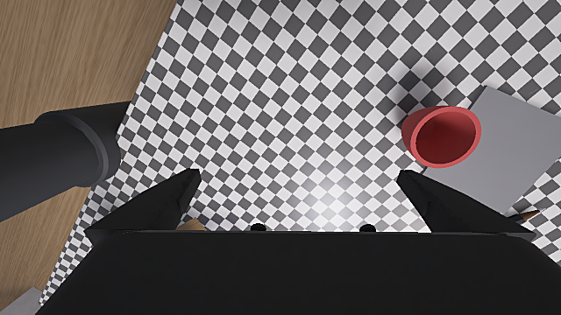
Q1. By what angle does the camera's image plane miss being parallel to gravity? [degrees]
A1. 69

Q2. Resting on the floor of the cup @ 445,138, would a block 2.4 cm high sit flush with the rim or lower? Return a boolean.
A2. true

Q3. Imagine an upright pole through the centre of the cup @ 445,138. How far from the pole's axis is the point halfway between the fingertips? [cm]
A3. 11.2

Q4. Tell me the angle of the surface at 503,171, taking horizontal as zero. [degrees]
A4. 0

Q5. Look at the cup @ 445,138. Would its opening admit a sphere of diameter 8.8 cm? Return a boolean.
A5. false

